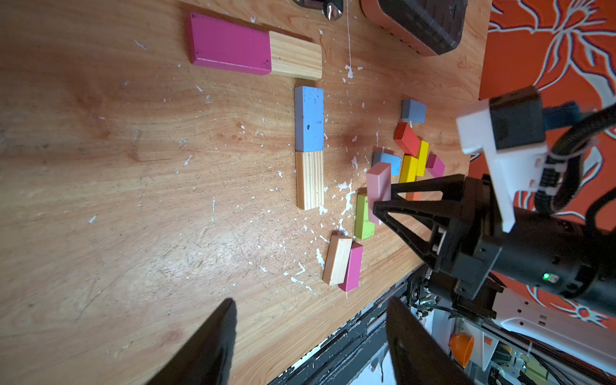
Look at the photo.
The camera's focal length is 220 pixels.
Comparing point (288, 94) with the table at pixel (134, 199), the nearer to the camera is the table at pixel (134, 199).
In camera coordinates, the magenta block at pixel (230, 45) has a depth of sixteen centimetres.
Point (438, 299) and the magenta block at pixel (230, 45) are sixty-eight centimetres apart.
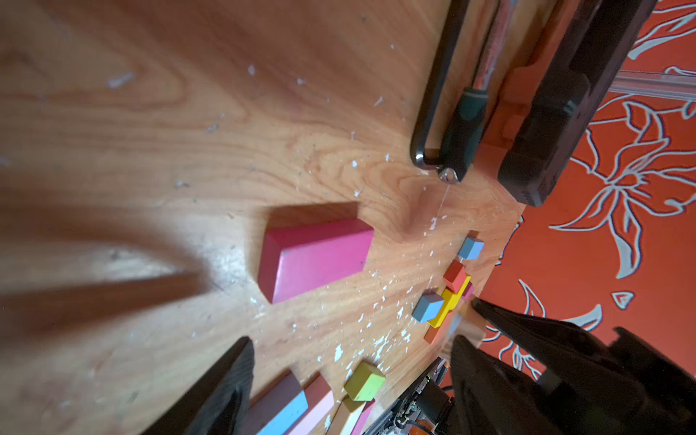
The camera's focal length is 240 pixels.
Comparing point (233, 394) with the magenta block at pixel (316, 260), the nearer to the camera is point (233, 394).
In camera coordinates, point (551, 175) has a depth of twenty-seven centimetres.
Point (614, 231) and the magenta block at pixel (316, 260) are eighty centimetres apart.
